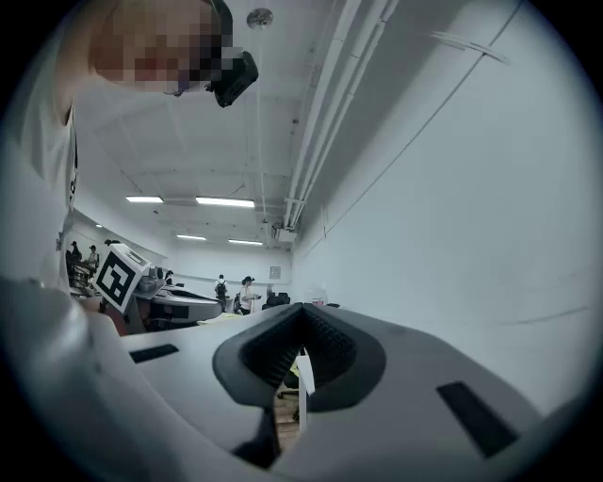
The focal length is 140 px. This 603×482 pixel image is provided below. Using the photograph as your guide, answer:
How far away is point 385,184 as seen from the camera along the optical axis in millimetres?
974

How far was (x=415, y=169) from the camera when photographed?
27.10 inches

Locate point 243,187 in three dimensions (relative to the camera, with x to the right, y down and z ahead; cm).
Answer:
(-145.8, -122.3, 321.3)

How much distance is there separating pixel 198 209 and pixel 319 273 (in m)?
4.18

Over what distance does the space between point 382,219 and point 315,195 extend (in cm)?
222.7

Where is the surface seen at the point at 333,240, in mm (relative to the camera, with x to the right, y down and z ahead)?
(419, 37, 1988)

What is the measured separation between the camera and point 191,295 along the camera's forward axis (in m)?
0.20

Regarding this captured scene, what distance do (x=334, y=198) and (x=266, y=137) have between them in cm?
164.1

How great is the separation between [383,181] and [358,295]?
3.383 ft

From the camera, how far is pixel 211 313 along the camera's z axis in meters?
0.17

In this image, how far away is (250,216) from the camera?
4.47 metres

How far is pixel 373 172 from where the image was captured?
44.08 inches

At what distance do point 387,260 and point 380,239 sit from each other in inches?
6.99

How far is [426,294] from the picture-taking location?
23.41 inches

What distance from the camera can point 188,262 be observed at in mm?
5050

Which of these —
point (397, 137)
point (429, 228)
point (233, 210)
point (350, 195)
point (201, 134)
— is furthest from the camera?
point (233, 210)

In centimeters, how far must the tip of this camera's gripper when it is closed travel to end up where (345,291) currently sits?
158.2

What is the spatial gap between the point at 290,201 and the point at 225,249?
14.837ft

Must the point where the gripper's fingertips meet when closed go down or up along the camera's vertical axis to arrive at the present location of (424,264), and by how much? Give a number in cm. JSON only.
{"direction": "down", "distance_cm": 9.1}

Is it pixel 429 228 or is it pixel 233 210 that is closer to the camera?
pixel 429 228

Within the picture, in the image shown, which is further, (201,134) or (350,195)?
(201,134)

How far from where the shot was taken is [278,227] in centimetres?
416.5

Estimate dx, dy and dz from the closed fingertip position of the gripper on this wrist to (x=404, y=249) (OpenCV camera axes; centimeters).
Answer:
(64.6, 2.3, 68.2)

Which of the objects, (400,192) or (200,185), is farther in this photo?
(200,185)

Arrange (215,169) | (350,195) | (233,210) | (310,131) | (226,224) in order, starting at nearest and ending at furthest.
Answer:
(310,131)
(350,195)
(215,169)
(233,210)
(226,224)

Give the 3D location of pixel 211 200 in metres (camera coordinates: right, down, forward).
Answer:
(-1.782, -0.736, 2.434)

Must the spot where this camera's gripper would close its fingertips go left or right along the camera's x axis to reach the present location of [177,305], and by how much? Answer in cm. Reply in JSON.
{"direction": "left", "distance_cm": 15.9}
